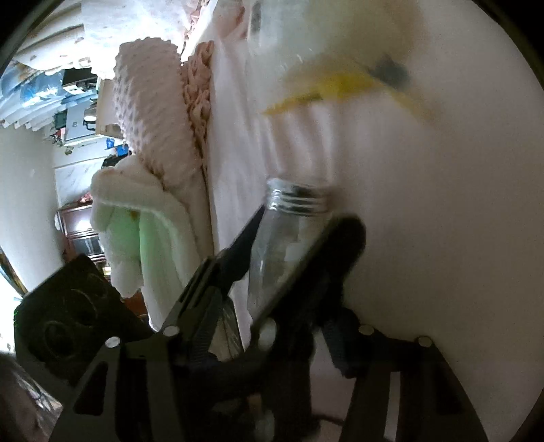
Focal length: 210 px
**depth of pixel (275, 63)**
Roughly 9.9 cm from the viewpoint.

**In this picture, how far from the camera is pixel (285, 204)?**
Roughly 9.6 cm from the viewpoint.

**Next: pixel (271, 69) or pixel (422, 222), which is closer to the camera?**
I'd say pixel (422, 222).

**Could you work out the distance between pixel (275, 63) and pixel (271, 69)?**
About 0.6 cm.

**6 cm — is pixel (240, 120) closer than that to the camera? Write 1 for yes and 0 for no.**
0

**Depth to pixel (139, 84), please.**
Approximately 17.6 cm.

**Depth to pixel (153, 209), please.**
About 22.2 cm.

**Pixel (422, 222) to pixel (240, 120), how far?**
Just about 14.4 cm.

